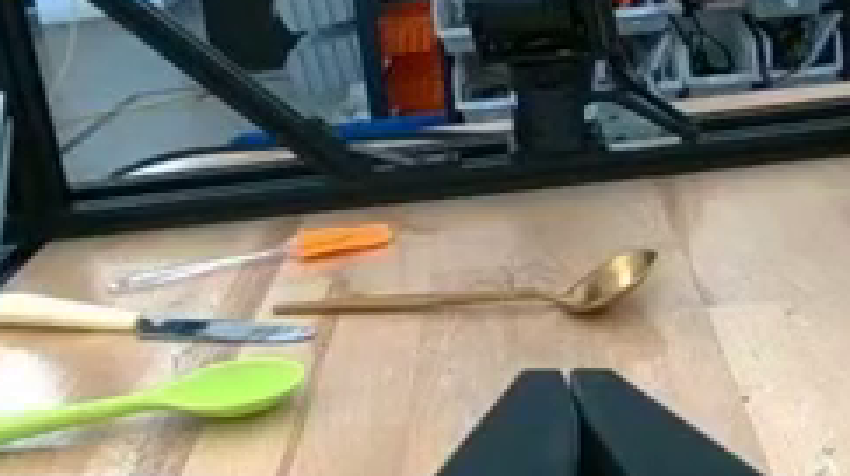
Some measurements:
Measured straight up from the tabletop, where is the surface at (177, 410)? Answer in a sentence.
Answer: It's 0.0 centimeters up.
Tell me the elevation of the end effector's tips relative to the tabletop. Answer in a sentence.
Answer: The drop is 19.0 centimeters.
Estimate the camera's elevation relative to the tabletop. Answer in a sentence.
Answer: The camera is at 24.7 centimeters.
